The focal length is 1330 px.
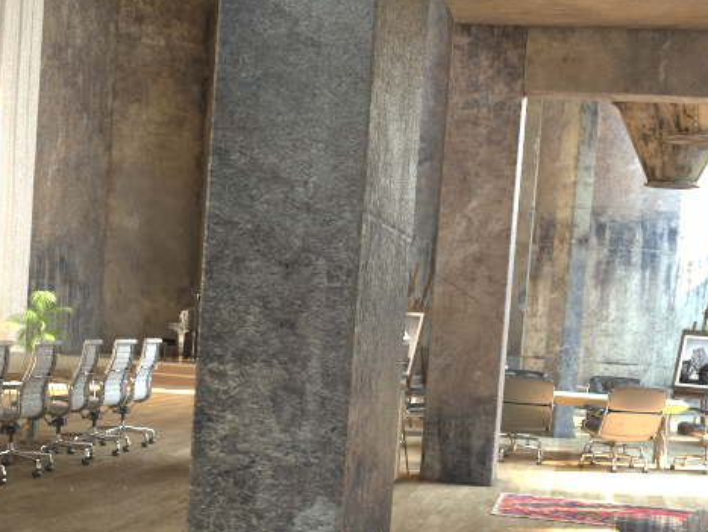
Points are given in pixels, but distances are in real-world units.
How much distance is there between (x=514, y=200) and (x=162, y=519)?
4.57 metres

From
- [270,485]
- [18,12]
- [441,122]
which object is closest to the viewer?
[270,485]

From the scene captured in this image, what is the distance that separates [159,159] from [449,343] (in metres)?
16.3

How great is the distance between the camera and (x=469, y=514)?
944 centimetres

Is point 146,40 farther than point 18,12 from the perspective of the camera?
Yes

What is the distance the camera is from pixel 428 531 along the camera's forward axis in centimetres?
853

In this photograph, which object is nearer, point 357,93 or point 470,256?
point 357,93

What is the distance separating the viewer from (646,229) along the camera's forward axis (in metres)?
24.4

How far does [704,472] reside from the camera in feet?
44.8

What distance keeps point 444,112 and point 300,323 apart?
75.9 ft

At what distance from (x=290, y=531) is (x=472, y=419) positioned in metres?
7.69

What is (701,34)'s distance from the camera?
11.1 m

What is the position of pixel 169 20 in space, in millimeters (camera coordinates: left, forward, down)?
(3654, 26832, -4790)

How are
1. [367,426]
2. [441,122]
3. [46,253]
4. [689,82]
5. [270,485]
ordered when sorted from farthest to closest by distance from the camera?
1. [441,122]
2. [46,253]
3. [689,82]
4. [367,426]
5. [270,485]

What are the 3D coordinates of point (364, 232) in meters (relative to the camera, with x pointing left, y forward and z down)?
(-0.03, 3.75, -0.09)

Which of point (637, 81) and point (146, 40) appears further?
point (146, 40)

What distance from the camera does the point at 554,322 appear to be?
56.7ft

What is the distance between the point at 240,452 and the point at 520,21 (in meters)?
8.10

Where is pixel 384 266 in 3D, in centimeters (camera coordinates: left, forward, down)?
(-9, 417, 0)

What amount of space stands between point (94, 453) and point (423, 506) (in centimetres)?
336

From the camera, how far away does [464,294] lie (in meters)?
11.3

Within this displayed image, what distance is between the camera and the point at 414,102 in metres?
4.61

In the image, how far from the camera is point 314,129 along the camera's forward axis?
12.2 ft
